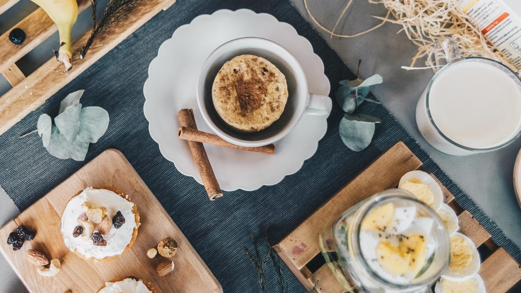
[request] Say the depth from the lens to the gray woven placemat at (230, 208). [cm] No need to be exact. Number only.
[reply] 60
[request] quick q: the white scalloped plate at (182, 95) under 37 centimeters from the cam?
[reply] no
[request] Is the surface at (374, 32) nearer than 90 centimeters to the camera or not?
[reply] yes
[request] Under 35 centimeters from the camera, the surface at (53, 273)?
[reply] no
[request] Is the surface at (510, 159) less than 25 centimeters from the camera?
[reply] no
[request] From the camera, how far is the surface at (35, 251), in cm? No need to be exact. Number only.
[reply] 58
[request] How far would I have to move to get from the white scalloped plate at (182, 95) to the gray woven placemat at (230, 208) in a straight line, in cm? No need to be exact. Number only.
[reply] 12
